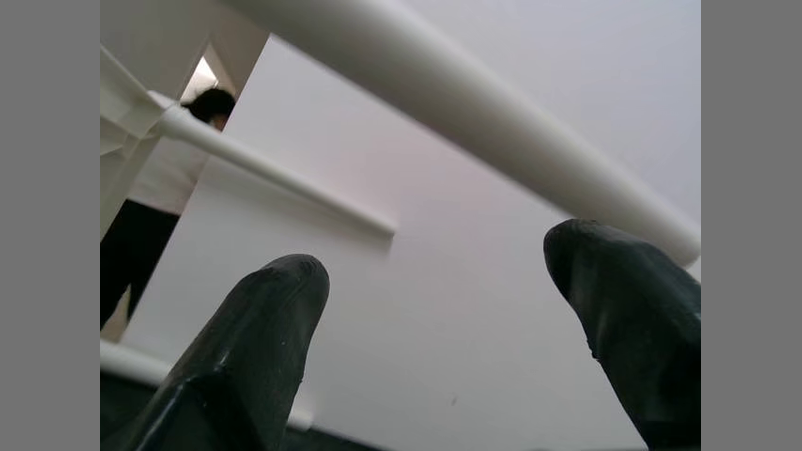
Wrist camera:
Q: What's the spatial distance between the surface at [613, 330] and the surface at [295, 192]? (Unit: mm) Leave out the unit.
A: 482
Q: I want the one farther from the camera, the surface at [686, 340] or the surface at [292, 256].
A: surface at [292, 256]
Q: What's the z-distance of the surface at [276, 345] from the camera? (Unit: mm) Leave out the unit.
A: 70
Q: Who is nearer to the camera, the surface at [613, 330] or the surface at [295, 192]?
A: surface at [613, 330]
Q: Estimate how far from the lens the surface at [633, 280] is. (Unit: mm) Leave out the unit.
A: 67
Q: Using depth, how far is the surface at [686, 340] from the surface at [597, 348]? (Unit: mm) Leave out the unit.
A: 23
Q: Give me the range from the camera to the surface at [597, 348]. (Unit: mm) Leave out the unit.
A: 79
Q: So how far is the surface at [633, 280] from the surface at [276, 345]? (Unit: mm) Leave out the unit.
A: 66
